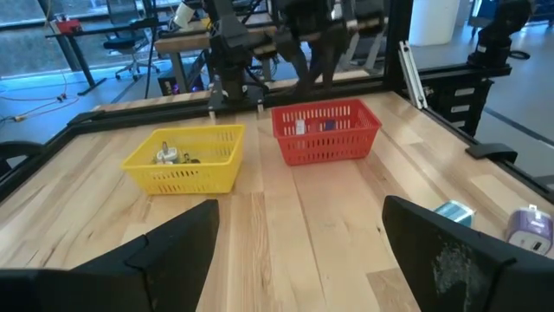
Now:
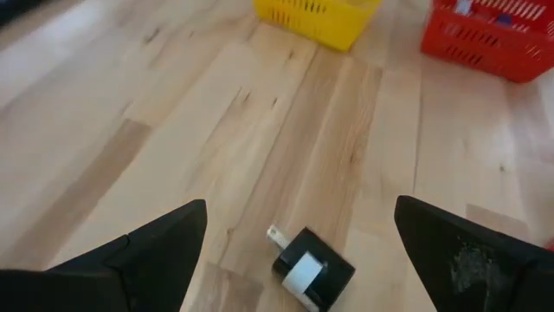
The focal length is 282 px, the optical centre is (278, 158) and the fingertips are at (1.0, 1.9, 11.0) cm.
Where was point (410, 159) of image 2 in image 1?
[310, 258]
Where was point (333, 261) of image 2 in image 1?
out of view
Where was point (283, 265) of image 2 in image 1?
out of view
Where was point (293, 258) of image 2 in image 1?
out of view
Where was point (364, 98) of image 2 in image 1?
[257, 223]
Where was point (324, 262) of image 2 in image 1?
out of view
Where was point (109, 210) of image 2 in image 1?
out of view
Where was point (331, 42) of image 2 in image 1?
[216, 190]
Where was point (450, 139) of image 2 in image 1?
[334, 225]
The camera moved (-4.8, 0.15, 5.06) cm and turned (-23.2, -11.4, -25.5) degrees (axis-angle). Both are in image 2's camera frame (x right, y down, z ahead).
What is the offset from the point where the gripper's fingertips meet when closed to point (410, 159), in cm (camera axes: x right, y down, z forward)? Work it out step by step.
In image 1: (310, 258)
Lens distortion: small
Without the rotation = (310, 258) rotated by (23.2, 11.4, 25.5) degrees = (343, 160)
Disparity in x = 343 − 410 = -67 px
Pixels from centre = 343 − 278 = 65 px
Depth = (focal length × move right − pixels from centre × move ahead) / disparity = (282 × (-4.8) − 65 × 5.06) / (-67) = (-1353.6 − 328.9) / (-67) = -1682.5 / (-67) = 25.1 cm
Right of the camera ≈ 11.9 cm
Down from the camera ≈ 0.1 cm
Offset = (right, down, depth) − fingertips = (11.9, 0.1, 25.1) − (1.0, 1.9, 11.0) = (10.9, -1.8, 14.1) cm
Would the fingertips close on that exact spot? no
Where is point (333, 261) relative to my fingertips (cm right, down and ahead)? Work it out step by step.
In image 1: out of view, so can't triangulate
Depth ≈ 16.0 cm
Right of the camera = (x − centre x) × depth / focal length = (333 − 278) × 16.0 / 282 = 3.1 cm
Down from the camera = (y − centre y) × depth / focal length = (261 − 158) × 16.0 / 282 = 5.8 cm
Offset = (right, down, depth) − fingertips = (3.1, 5.8, 16.0) − (1.0, 1.9, 11.0) = (2.1, 3.9, 5.0) cm
Would the fingertips close on that exact spot? no
